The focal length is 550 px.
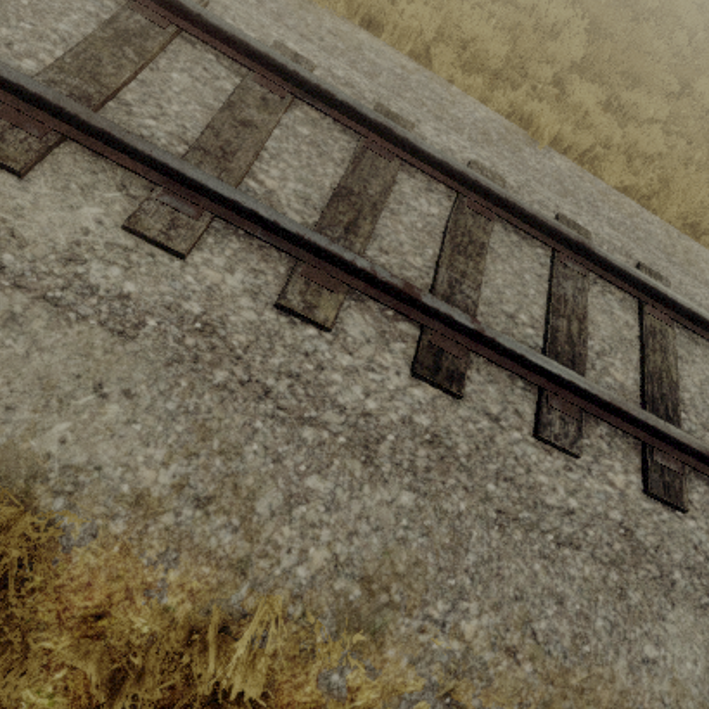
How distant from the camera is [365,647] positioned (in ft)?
9.90

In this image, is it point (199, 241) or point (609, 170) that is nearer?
point (199, 241)

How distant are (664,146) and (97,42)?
746cm

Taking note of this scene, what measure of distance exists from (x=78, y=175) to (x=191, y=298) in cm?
103

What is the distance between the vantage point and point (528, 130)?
6811 mm

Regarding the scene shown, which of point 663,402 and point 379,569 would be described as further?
point 663,402

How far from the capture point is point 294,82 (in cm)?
445

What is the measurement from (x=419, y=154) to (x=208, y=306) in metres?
2.38

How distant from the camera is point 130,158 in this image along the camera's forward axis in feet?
11.5

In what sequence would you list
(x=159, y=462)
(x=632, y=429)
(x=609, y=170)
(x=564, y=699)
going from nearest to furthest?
(x=159, y=462) < (x=564, y=699) < (x=632, y=429) < (x=609, y=170)

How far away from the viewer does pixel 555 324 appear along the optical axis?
4422 millimetres

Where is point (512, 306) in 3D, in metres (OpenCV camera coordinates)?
(1.27, -0.38, 4.40)

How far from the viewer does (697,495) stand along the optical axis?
421cm

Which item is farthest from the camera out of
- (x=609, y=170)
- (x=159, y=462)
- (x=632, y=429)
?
(x=609, y=170)

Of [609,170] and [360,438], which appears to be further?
[609,170]

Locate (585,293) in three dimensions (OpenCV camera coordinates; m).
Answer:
(2.03, -0.54, 4.78)

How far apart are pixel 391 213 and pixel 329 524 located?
2.44 meters

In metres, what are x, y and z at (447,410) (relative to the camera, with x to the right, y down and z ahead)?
(0.62, 0.37, 3.65)

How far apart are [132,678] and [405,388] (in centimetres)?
213

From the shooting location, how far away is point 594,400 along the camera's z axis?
4062 mm

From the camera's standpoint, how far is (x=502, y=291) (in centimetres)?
443

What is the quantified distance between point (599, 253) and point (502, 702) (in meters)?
3.61

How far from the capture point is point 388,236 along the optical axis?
13.8 ft
